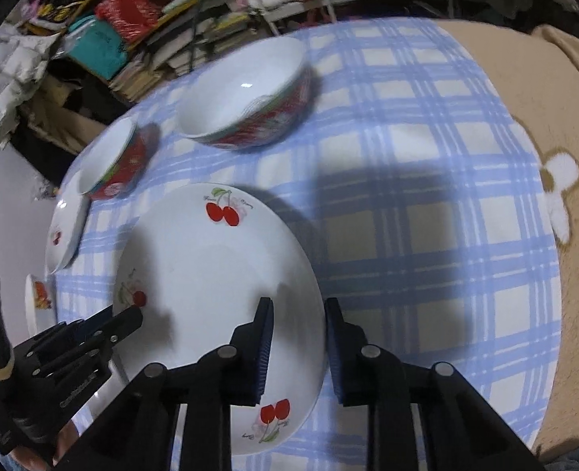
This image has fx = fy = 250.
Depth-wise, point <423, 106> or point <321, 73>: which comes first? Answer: point <423, 106>
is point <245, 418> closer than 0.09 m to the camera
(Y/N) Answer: N
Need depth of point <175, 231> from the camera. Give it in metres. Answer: 0.179 m
